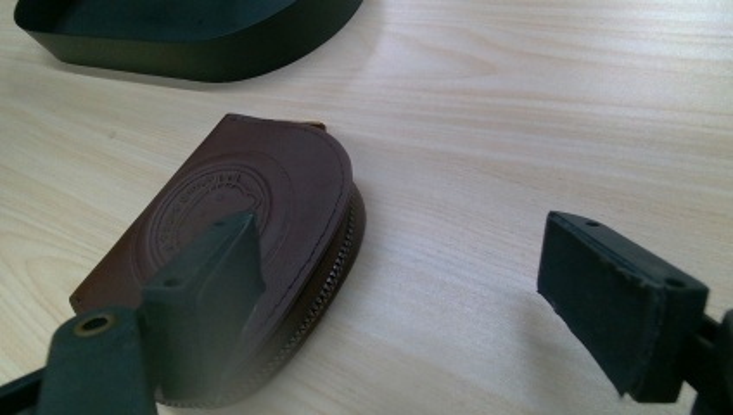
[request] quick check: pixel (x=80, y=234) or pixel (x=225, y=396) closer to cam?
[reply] pixel (x=225, y=396)
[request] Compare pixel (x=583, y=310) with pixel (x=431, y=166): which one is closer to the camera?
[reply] pixel (x=583, y=310)
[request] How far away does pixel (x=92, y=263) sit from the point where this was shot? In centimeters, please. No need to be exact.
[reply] 18
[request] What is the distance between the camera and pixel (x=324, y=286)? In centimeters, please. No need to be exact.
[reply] 13
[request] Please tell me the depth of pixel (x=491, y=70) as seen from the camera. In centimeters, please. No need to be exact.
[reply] 18
